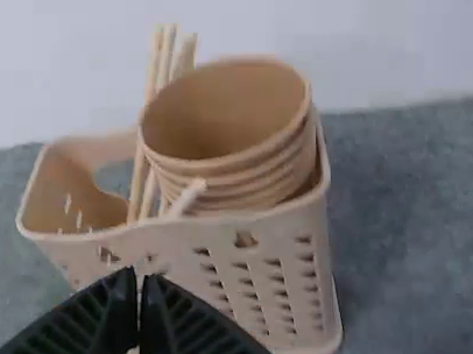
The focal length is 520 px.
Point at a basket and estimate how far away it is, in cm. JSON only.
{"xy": [260, 266], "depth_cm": 25.5}
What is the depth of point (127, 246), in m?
0.247
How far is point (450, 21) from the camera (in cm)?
40.9
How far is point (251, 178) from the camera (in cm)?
21.3
